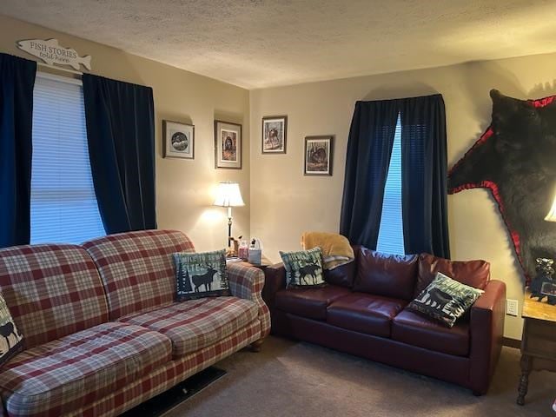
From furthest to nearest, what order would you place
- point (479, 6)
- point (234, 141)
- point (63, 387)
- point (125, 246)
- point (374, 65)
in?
point (234, 141) > point (374, 65) > point (125, 246) > point (479, 6) > point (63, 387)

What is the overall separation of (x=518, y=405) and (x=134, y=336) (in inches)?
95.3

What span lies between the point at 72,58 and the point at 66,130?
1.73 feet

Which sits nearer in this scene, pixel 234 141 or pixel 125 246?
pixel 125 246

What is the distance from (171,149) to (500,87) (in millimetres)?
2889

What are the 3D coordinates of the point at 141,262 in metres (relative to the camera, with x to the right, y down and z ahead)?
(-1.03, 0.41, 3.09)

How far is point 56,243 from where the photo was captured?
111 inches

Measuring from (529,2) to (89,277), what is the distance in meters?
3.15

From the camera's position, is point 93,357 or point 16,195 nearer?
point 93,357

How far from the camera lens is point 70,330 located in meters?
2.55

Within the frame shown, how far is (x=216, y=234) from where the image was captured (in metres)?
4.38

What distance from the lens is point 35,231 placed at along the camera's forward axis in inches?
114

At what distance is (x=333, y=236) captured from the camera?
153 inches

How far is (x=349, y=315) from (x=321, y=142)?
74.4 inches

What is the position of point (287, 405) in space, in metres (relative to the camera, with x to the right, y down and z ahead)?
(0.06, 1.23, 2.57)

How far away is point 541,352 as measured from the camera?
2506 mm

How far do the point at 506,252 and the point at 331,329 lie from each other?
161 cm

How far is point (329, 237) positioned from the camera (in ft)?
12.7

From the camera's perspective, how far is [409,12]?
2.43m

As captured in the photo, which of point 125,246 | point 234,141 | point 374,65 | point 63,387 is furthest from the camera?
point 234,141

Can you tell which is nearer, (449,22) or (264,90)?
(449,22)

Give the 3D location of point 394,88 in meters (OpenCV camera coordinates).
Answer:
(1.10, -1.13, 3.84)

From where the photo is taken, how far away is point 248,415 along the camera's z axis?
246 centimetres
